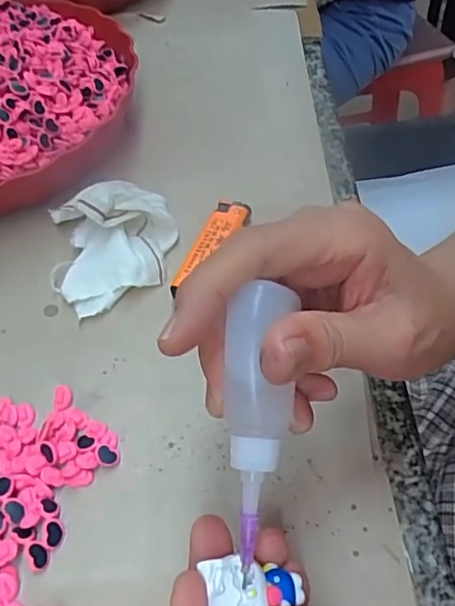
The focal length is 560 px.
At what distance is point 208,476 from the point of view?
0.276m

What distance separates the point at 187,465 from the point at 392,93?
3.097 feet

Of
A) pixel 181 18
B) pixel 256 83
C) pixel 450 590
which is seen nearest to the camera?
pixel 450 590

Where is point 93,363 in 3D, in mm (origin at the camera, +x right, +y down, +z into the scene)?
(-74, 34, 318)

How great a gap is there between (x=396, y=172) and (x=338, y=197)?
0.365 meters

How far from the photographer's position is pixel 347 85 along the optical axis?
2.983 ft

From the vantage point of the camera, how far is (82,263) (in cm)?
34.9

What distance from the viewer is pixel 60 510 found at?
26.8 cm

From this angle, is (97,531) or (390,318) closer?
(390,318)

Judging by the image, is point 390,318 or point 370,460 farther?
point 370,460

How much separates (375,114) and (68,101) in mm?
800

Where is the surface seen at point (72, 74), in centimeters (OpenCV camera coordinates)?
(-11.4, -16.9, 41.7)

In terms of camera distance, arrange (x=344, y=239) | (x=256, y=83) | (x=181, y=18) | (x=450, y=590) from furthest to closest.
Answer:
(x=181, y=18) > (x=256, y=83) > (x=450, y=590) > (x=344, y=239)

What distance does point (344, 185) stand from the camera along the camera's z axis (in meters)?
0.393

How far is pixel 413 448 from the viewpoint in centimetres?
27.7

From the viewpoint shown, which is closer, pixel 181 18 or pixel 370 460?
pixel 370 460

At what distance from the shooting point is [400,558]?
9.53 inches

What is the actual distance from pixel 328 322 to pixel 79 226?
226mm

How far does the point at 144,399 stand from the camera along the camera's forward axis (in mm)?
305

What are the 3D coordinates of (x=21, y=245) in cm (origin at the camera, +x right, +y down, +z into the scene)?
(-13.6, -3.8, 37.8)

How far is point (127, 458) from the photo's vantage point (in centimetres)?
28.5

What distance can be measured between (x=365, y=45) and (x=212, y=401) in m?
0.848

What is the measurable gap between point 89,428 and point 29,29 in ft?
1.051
